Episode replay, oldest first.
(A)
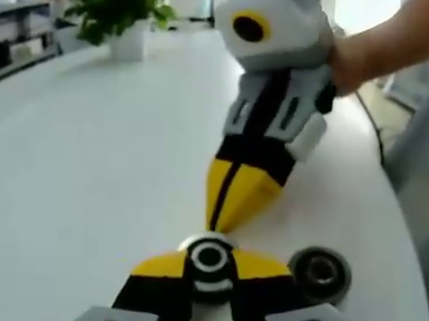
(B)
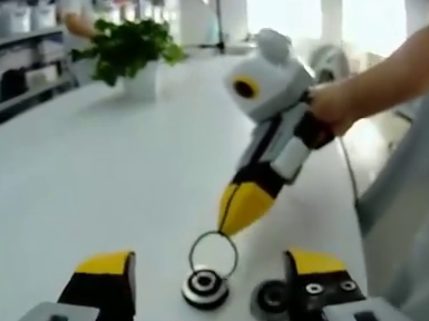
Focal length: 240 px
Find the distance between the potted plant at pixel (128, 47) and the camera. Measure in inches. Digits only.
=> 25.5
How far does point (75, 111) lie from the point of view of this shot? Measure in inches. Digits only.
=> 28.6
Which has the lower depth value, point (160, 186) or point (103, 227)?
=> point (103, 227)
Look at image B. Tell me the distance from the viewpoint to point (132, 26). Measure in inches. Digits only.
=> 25.7
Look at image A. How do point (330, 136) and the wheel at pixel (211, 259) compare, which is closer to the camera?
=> wheel at pixel (211, 259)
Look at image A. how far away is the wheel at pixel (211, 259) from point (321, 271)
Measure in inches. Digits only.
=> 2.5
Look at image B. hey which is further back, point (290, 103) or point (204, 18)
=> point (204, 18)
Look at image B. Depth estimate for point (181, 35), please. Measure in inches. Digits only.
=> 188.2
